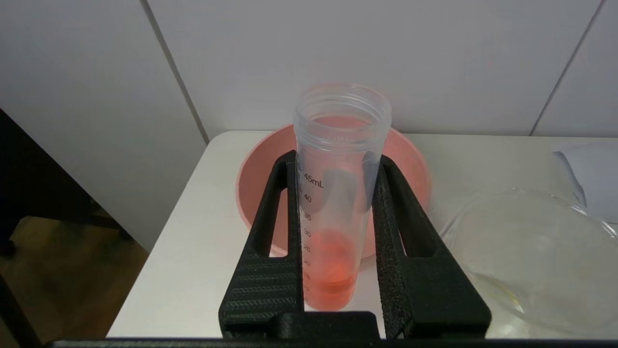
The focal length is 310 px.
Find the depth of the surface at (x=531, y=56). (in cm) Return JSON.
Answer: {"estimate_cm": 29.1}
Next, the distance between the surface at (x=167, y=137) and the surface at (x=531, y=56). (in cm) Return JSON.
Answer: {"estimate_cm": 44.9}
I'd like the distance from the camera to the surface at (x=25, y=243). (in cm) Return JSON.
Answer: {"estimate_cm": 128.7}
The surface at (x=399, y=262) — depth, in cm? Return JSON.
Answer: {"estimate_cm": 7.7}
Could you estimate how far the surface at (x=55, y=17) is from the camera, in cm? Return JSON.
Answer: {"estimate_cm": 32.9}
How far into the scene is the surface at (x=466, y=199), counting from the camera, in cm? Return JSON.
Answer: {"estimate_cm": 30.7}
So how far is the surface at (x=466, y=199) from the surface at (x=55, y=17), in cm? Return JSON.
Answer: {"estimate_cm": 46.8}
